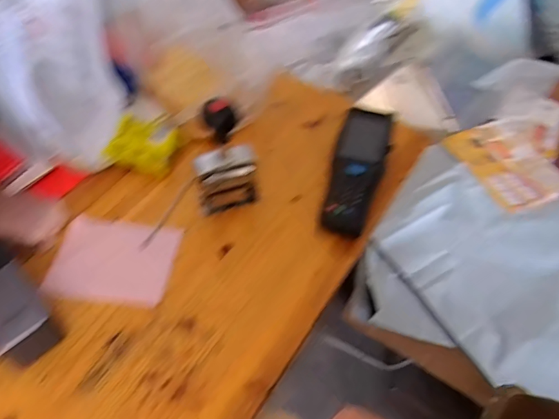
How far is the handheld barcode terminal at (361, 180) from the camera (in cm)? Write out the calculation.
Edge pixels: (373, 111), (339, 234)
True size ≈ 15.2 cm
Size in the image = sqrt((373 - 339)^2 + (234 - 111)^2) = 128 px
Focal length ≈ 470 px
Distance = focal length * true size / size in the image = 470 * 15.2 / 128 = 55.8 cm
